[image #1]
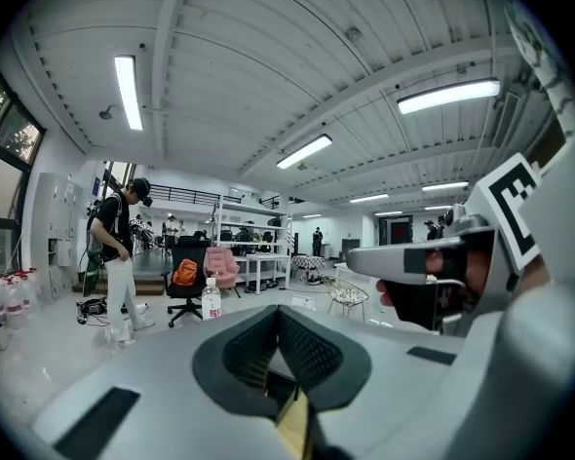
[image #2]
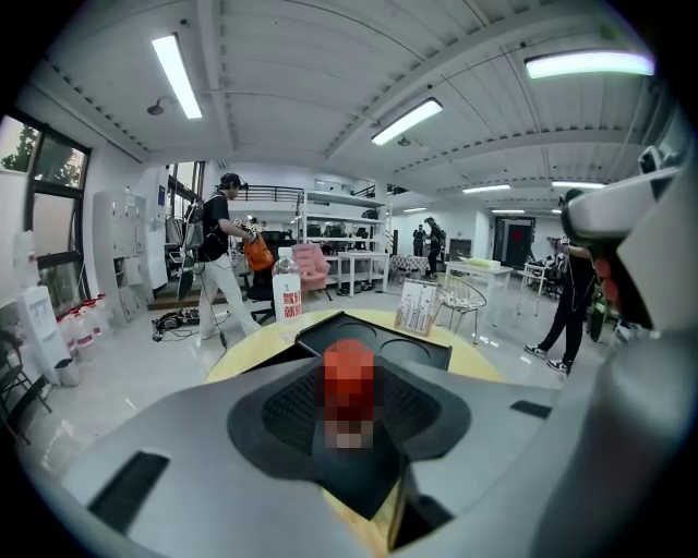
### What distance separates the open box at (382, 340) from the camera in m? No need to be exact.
Around 0.3 metres.

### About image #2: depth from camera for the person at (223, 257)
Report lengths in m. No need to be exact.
Around 1.2 metres.

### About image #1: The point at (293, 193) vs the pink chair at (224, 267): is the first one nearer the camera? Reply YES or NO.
NO.

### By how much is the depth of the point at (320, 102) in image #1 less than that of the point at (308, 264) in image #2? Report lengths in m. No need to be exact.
1.2 metres.

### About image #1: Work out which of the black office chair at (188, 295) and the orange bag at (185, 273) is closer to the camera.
The black office chair.

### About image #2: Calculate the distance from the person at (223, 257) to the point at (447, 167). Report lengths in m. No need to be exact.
Around 4.7 metres.

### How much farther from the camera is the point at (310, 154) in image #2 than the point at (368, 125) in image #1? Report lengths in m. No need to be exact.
1.0 metres.

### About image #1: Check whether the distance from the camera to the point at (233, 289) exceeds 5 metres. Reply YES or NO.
NO.

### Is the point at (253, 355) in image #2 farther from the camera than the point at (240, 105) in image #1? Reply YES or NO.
NO.

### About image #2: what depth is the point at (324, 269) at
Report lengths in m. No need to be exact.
Around 2.7 metres.

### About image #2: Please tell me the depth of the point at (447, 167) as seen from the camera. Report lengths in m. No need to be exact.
Around 3.2 metres.

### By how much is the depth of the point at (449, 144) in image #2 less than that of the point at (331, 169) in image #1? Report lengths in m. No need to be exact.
1.3 metres.

